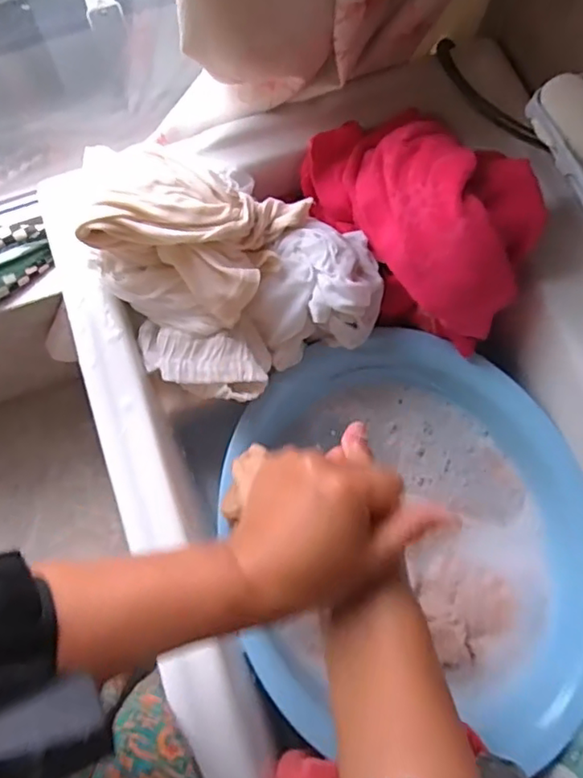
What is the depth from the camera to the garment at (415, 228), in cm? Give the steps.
Edge pixels: (306, 150), (536, 246)
Physical size across the line of sight ≈ 23.3 cm
Size in the image = √((536 - 306)² + (246 - 150)²) = 249 px
Focal length ≈ 580 px
Distance from the camera = focal length × physical size / size in the image = 580 × 23.3 / 249 = 54.3 cm
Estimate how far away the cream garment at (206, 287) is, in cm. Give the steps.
Edge pixels: (201, 163), (150, 373)
Physical size across the line of sight ≈ 18.9 cm
Size in the image = √((201 - 150)² + (373 - 163)²) = 216 px
Distance from the camera = focal length × physical size / size in the image = 580 × 18.9 / 216 = 50.8 cm
